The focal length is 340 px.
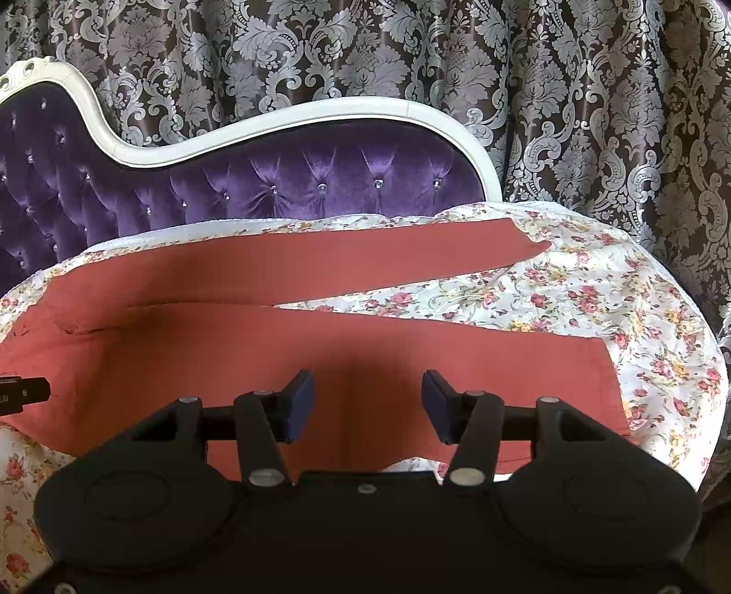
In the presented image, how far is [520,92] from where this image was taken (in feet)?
1.60

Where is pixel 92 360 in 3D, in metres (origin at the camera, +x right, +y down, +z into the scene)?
(-0.316, 0.069, 0.290)

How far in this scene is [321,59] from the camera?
0.50 meters

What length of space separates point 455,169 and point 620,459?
570mm

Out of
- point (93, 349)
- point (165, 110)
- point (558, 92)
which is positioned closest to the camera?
point (93, 349)

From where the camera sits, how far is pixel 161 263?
18.02 inches

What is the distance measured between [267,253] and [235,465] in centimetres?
32.1

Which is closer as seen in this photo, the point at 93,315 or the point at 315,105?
the point at 93,315

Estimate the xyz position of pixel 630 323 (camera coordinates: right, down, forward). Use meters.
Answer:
(0.288, 0.026, 0.294)

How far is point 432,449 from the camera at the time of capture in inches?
8.77

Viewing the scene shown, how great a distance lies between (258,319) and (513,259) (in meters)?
0.33

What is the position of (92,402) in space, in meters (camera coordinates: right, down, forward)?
(-0.284, 0.106, 0.252)

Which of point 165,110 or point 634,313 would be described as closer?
point 634,313

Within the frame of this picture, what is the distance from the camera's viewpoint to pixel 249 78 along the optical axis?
0.49 metres

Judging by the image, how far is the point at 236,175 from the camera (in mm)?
547

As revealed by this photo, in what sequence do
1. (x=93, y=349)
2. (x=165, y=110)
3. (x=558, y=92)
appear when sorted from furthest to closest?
1. (x=165, y=110)
2. (x=558, y=92)
3. (x=93, y=349)

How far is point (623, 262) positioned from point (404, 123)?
1.394ft

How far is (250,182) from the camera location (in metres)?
0.55

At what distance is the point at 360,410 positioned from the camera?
255 mm

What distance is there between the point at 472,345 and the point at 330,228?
0.32 meters

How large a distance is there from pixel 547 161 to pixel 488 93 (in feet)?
0.58

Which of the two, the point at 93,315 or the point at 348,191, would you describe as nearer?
the point at 93,315

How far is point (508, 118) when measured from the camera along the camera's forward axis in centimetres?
54.5
